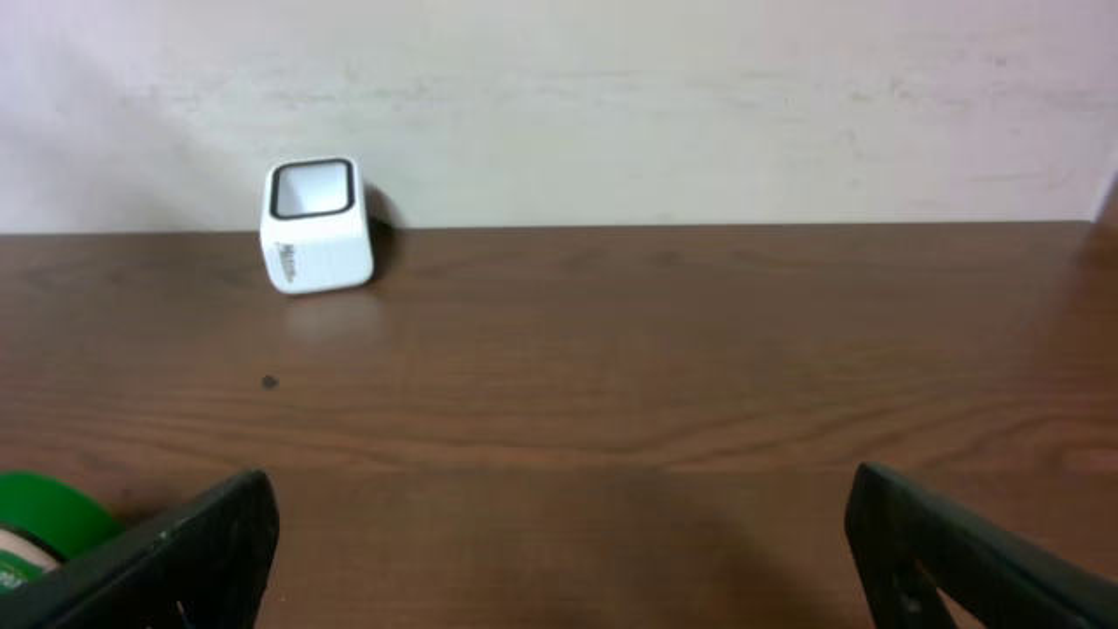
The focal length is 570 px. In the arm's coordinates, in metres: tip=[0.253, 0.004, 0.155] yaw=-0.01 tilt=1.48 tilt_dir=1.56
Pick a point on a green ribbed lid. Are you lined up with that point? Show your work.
Green ribbed lid: pixel (48, 509)
Where the gripper would land, going straight down: below the picture
Offset right in the picture ≈ -0.213 m
Offset up in the picture ≈ 0.095 m
Picture right, in the arm's axes = (cos(yaw), sin(yaw)) = (cos(-0.01), sin(-0.01)) = (1.000, -0.010)
Picture up, in the arm's axes = (-sin(yaw), cos(yaw)) = (0.010, 1.000)
Move = offset right · picture right + offset up · picture up = -0.213 · (1.000, -0.010) + 0.095 · (0.010, 1.000) = (-0.212, 0.097) m
Goal = tip + move = (0.253, 0.004) + (-0.212, 0.097) = (0.041, 0.101) m
Distance to move = √((-0.212)² + 0.097²) = 0.233 m
Lined up (within 0.02 m)? 0.233 ≥ 0.02, so no
